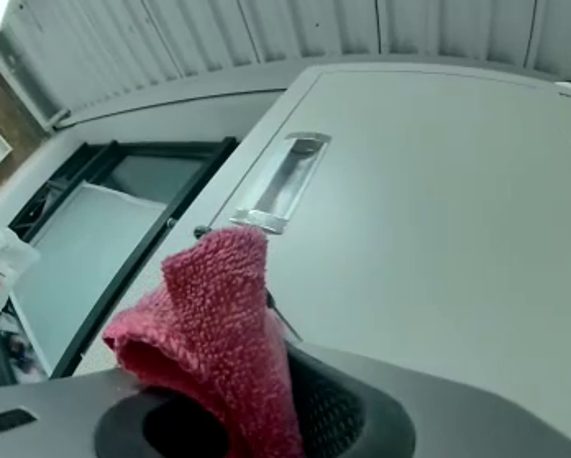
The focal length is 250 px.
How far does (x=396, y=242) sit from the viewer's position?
0.134m

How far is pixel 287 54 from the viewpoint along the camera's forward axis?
4.191 ft

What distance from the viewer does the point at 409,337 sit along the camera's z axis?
104mm

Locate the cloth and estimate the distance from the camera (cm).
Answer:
[223, 347], 5.8 cm

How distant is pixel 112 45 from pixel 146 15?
632 millimetres

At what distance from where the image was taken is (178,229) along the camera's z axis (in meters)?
0.180

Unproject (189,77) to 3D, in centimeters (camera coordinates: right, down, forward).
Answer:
(-71.9, -116.1, 163.2)

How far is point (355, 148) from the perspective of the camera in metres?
0.190

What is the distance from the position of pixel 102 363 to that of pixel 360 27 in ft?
4.890

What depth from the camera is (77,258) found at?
4.772 ft

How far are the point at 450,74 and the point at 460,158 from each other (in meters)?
0.154

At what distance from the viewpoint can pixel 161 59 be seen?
62.27 inches

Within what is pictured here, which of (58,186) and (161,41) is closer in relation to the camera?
(161,41)

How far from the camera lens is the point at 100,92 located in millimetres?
2190

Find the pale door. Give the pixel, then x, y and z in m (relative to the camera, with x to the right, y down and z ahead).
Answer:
(461, 235), at (0.099, 0.004, 0.126)

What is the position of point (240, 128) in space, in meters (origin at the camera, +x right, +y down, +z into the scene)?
(-0.287, -0.652, 1.524)

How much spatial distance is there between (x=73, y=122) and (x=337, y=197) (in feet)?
13.236

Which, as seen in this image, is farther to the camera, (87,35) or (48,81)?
(48,81)

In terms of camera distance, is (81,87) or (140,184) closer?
(140,184)
